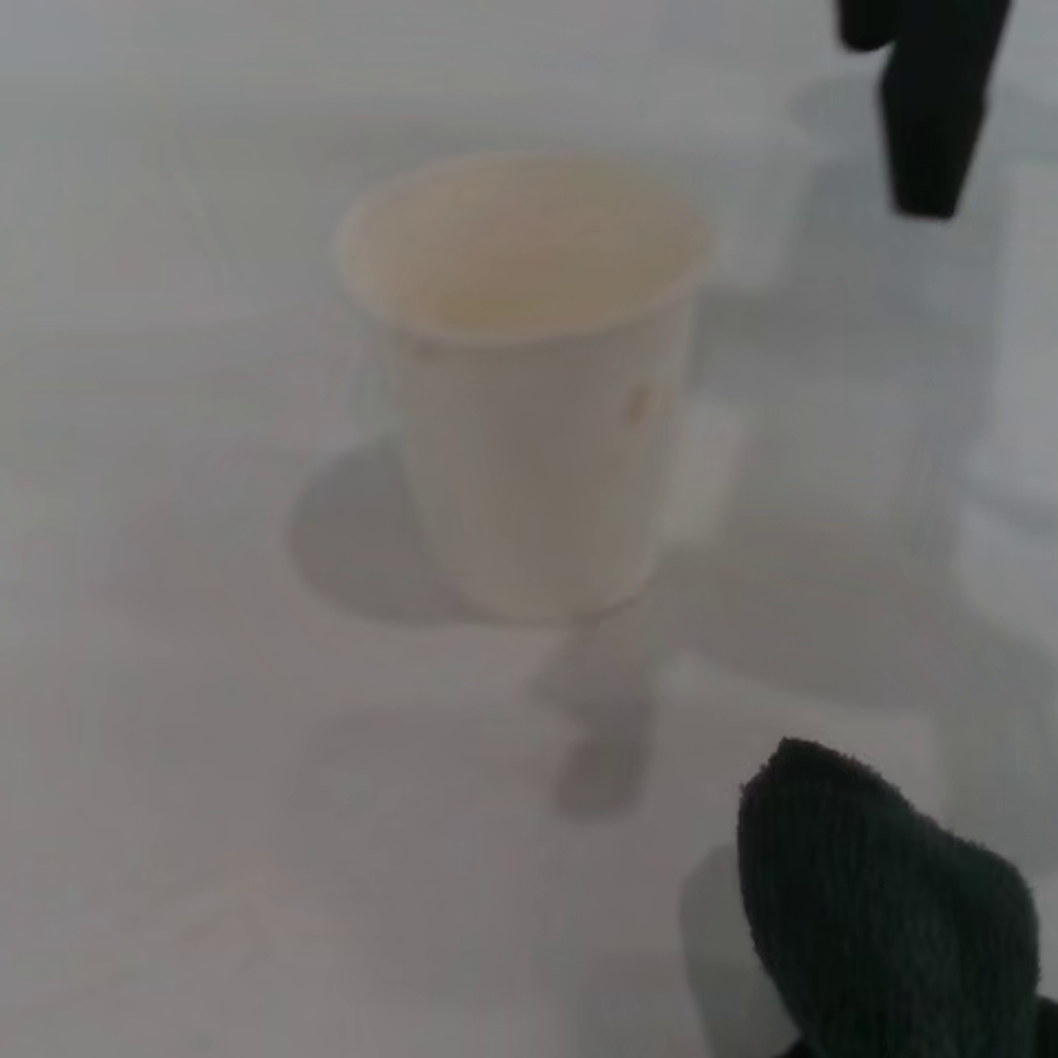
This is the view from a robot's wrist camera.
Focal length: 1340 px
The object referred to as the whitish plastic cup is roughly 3.7 inches long.
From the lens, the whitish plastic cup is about 9.1 inches away.
